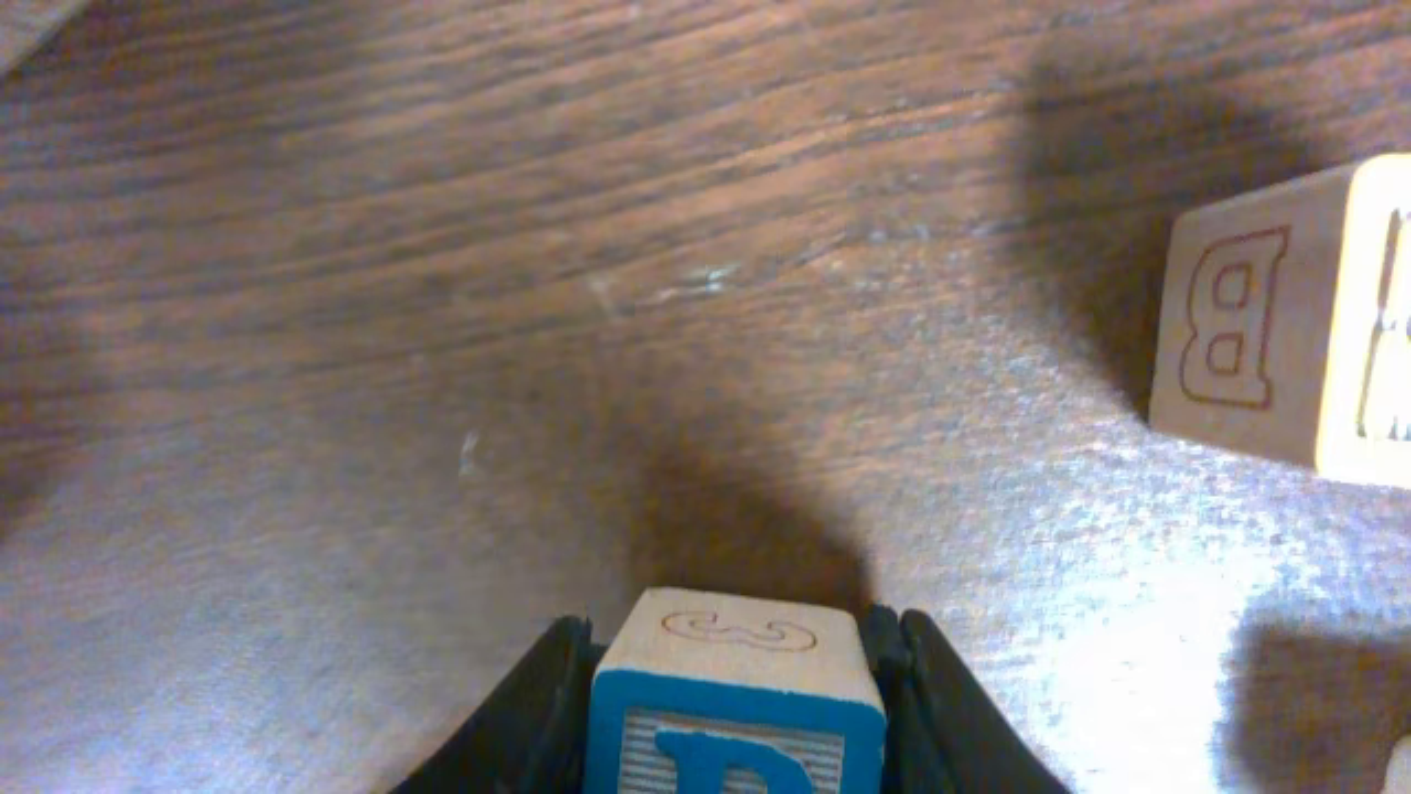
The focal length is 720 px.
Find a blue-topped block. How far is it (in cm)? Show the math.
Position in the image: (737, 709)
Edges: (594, 691), (876, 691)
Size in pixels = 876 - 594 = 282 px
Real size ≈ 2.7 cm
Depth = focal length * real size / size in pixels = 720 * 2.7 / 282 = 6.9 cm
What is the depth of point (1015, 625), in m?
0.102
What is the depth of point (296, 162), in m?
0.106
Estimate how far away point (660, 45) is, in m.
0.100
